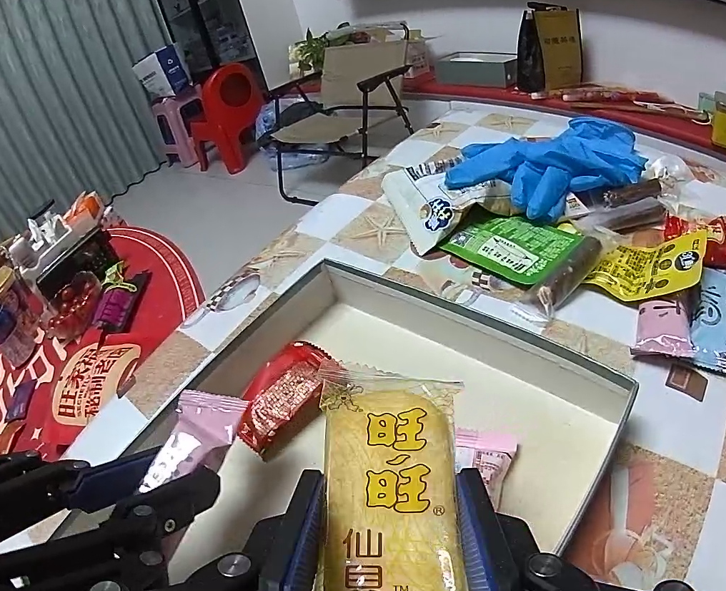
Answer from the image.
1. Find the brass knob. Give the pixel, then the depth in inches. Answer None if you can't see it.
None
2. Of the yellow rice cracker and the spot at (290, 116), which is a longer way from the camera? Answer None if you can't see it.
spot at (290, 116)
3. Where along the depth axis is the spot at (209, 106), counting from the camera in inches?
75
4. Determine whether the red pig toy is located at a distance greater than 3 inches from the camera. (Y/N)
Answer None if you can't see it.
None
